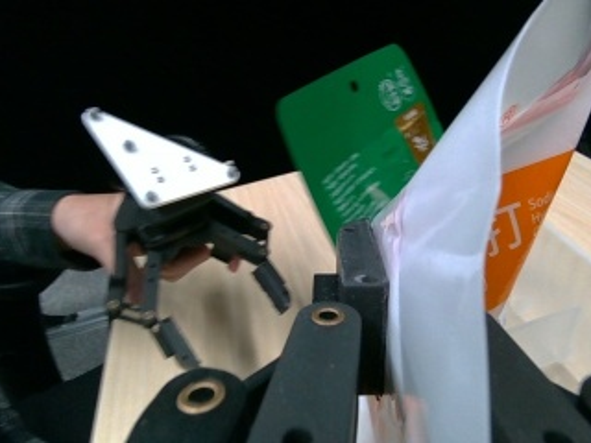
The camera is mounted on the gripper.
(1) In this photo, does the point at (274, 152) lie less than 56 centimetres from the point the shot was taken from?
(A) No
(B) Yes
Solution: A
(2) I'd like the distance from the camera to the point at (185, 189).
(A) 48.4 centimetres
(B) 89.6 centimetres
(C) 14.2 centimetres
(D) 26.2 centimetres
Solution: D
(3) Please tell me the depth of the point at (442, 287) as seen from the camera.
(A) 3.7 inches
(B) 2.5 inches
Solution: B
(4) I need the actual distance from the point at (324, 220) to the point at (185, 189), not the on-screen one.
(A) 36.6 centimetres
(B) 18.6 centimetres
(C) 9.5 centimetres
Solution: C
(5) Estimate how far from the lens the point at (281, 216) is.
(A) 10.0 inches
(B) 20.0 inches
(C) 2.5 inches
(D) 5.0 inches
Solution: B
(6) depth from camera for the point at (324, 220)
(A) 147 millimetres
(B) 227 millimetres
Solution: B
